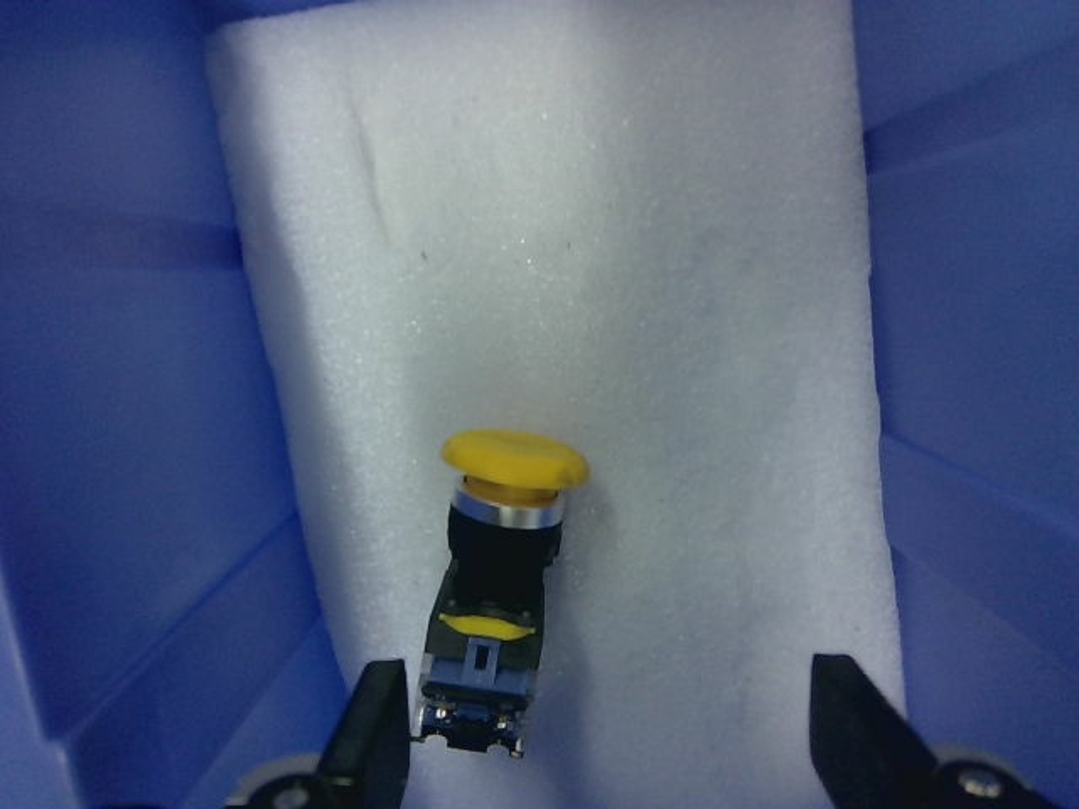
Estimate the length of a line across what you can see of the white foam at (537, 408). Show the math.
Actual size ≈ 16.6 cm
Opposite edges: (286, 428), (873, 383)
Size in pixels = sqrt((873 - 286)^2 + (428 - 383)^2) = 589 px
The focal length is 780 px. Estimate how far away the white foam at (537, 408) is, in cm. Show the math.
Distance = focal length * actual size / size in pixels = 780 * 16.6 / 589 = 22.0 cm
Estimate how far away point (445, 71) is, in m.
0.209
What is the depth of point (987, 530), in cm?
17.4
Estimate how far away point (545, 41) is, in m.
0.207
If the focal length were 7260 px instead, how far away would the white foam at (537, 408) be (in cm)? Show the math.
Distance = focal length * actual size / size in pixels = 7260 * 16.6 / 589 = 204.6 cm
